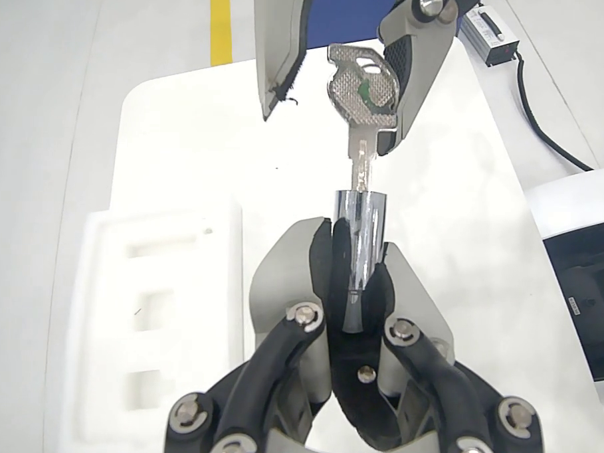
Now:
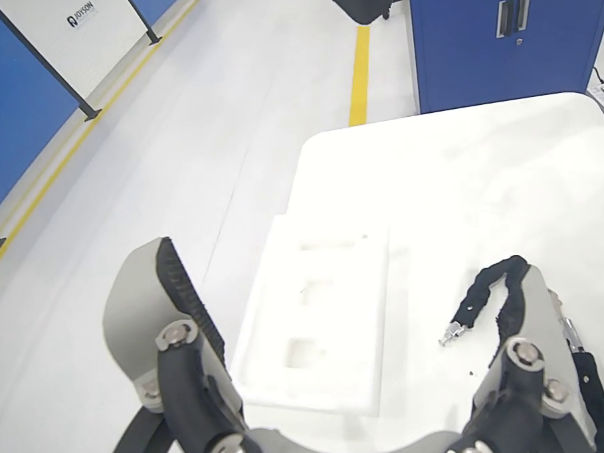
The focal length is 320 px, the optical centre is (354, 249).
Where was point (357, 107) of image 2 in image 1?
[219, 28]
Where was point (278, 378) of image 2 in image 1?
[121, 425]
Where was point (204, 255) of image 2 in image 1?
[48, 230]
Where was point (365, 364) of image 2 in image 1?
hidden
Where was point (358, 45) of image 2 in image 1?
out of view
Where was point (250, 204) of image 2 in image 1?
[97, 158]
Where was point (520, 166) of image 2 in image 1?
hidden
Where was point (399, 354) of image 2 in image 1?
hidden
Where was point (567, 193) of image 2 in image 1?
[432, 157]
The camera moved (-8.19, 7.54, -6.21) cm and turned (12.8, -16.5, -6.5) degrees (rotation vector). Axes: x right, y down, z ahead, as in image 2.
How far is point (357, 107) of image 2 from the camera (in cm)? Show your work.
Same point in image 1: (219, 28)
Lens distortion: too large to triangulate
Depth ≈ 177.8 cm
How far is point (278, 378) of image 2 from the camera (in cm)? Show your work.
Same point in image 1: (121, 425)
Lens distortion: too large to triangulate
Depth ≈ 40.6 cm
